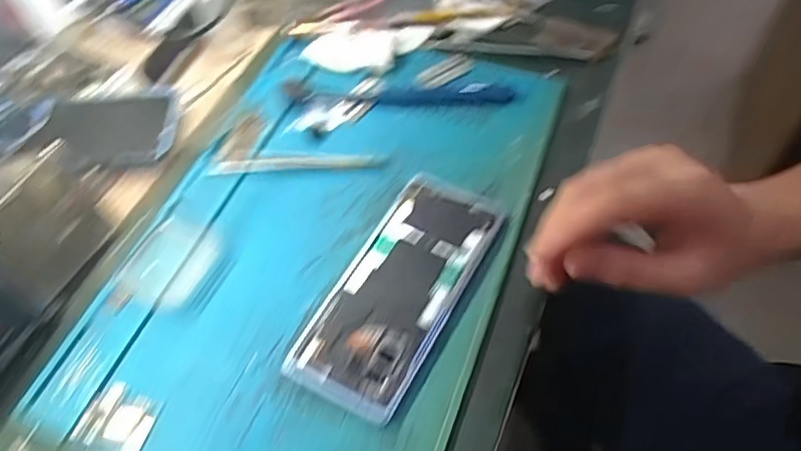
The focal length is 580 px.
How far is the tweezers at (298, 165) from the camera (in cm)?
43.6
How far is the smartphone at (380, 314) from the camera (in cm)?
37.1
